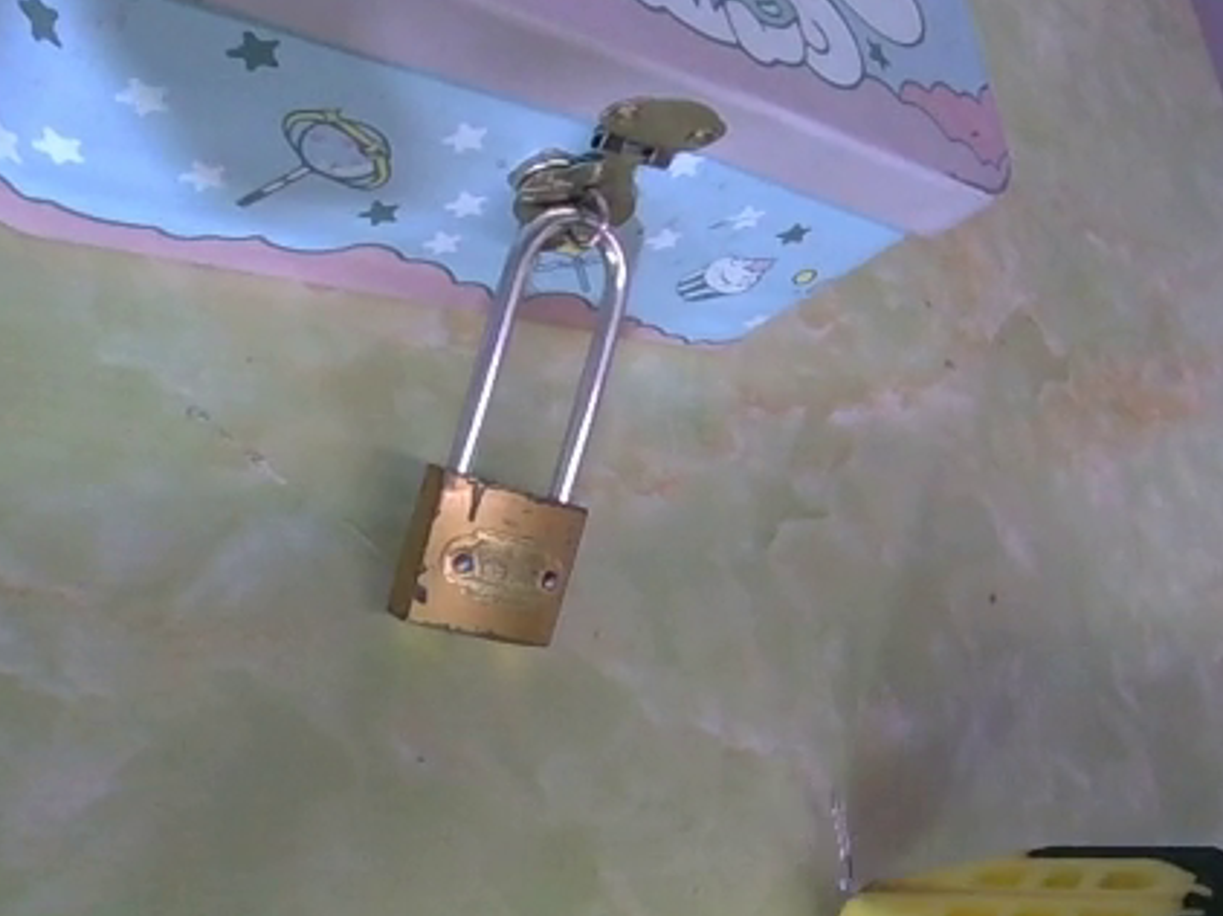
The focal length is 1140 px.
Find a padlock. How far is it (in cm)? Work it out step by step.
Location: (485, 558)
Edges: (465, 634), (587, 208)
Size in the image = sqrt((587 - 465)^2 + (634 - 208)^2) = 443 px
Real size: about 7.3 cm
Distance = focal length * real size / size in the image = 1140 * 7.3 / 443 = 18.8 cm
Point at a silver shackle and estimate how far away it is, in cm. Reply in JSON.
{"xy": [563, 221], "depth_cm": 18.4}
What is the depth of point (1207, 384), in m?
0.461
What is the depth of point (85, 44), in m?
0.138
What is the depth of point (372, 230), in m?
0.189
